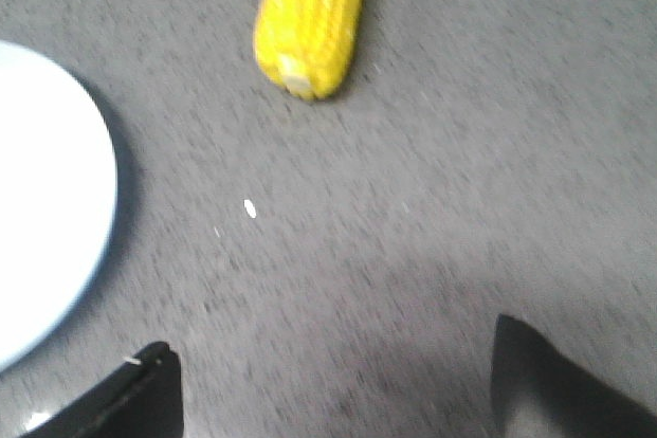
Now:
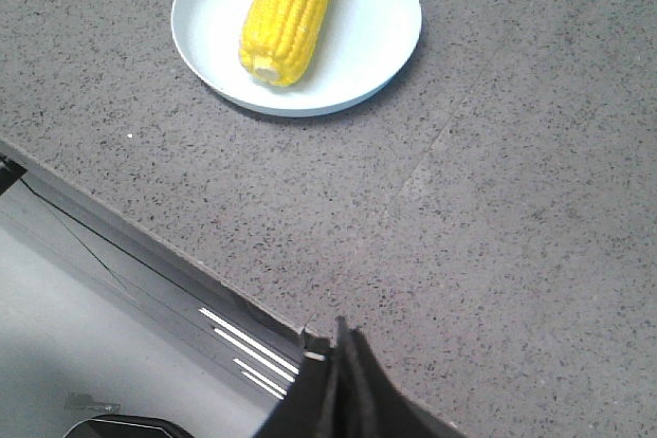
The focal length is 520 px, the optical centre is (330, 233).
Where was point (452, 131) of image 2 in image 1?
[209, 307]
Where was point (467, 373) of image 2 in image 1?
out of view
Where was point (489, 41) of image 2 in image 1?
[231, 138]
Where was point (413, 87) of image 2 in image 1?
[140, 247]
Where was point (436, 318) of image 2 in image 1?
out of view
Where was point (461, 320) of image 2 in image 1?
out of view
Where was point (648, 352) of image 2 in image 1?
out of view
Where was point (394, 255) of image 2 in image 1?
out of view
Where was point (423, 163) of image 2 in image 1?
hidden
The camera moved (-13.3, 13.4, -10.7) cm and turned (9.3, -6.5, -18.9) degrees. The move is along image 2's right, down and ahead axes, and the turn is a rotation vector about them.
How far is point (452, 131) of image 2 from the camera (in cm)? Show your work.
Match in image 1: (209, 307)
Lens distortion: small
With the camera's turn undone = (209, 307) rotated by (-9.3, 6.5, 18.9) degrees = (235, 357)
Shift in y = 357 - 131 = 226 px
Pixels from centre = 357 - 233 = 124 px
Depth = (focal length * move down - pixels from centre * move ahead) / shift = (520 * 13.4 - 124 * (-10.7)) / 226 = (6968 - (-1326.8)) / 226 = 8294.8 / 226 = 36.7 cm
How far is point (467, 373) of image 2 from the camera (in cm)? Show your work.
Match in image 1: out of view, so can't triangulate
Estimated depth: about 29.1 cm
